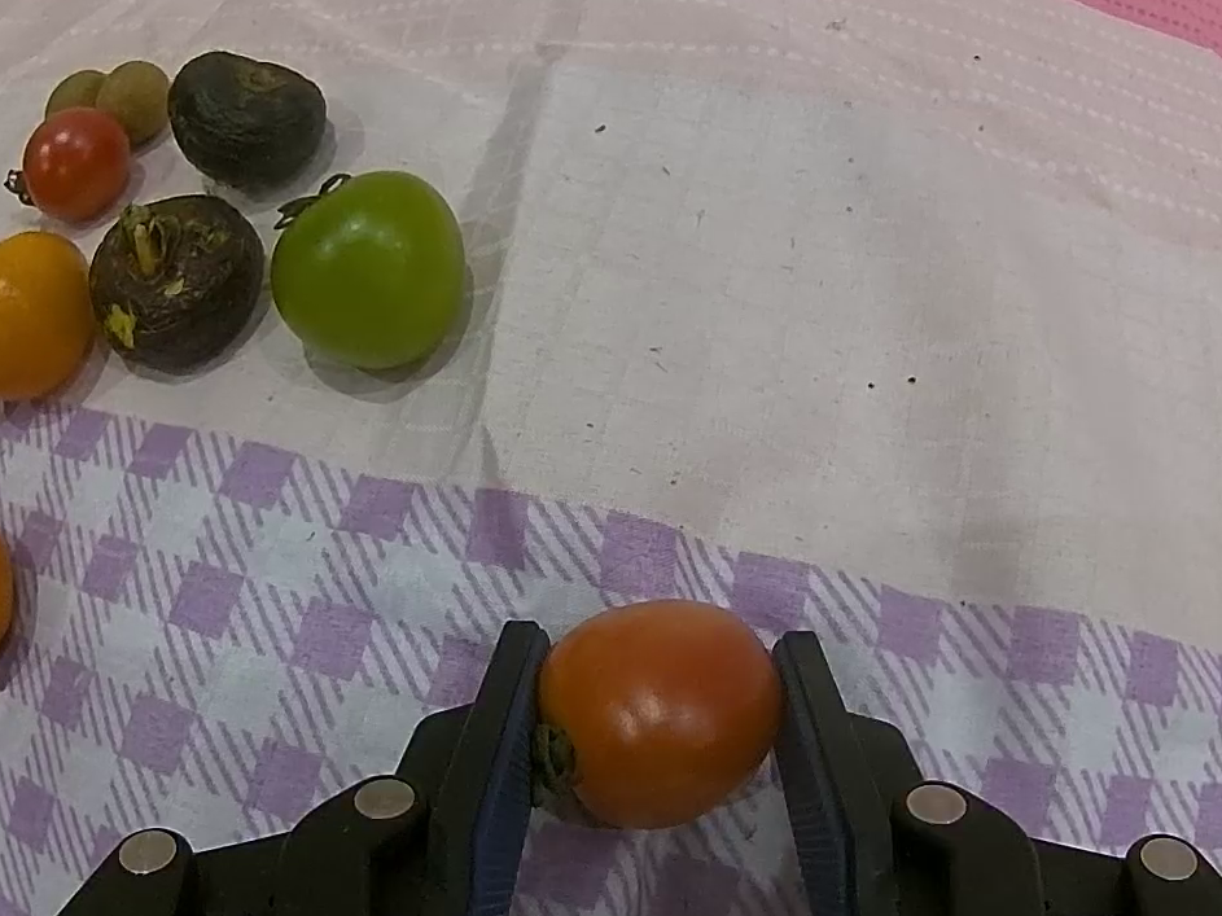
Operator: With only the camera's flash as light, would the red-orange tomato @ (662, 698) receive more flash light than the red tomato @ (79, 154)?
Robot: Yes.
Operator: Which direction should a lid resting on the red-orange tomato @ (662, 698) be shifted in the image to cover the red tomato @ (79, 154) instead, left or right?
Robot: Left.
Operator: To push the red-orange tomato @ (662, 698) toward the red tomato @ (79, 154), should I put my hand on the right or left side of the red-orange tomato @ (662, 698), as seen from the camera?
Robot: Right.
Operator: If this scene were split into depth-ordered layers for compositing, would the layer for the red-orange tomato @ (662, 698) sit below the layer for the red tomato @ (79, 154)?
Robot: No.
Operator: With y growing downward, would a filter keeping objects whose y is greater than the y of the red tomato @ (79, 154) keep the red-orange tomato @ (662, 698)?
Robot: Yes.
